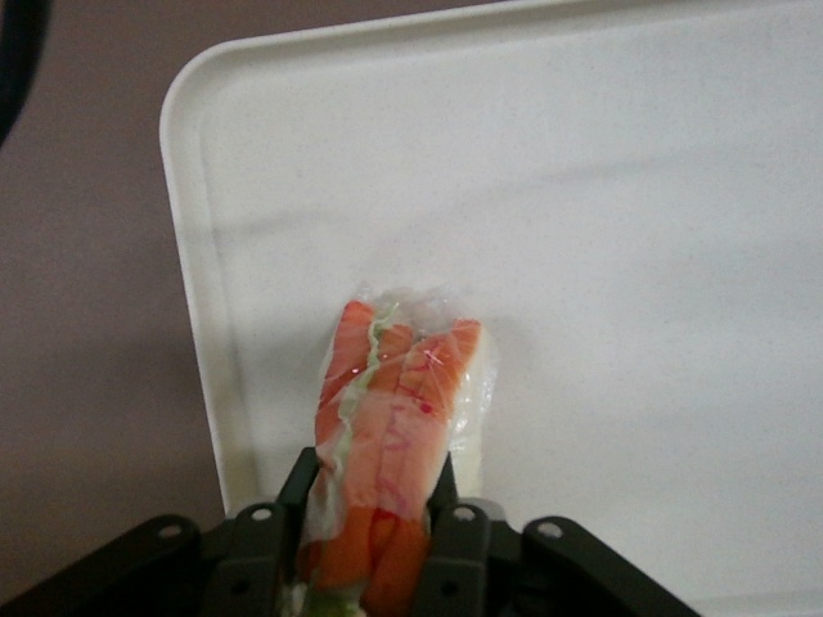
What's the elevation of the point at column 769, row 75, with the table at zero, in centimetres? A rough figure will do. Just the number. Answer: 0
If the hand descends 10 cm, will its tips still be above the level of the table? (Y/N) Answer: N
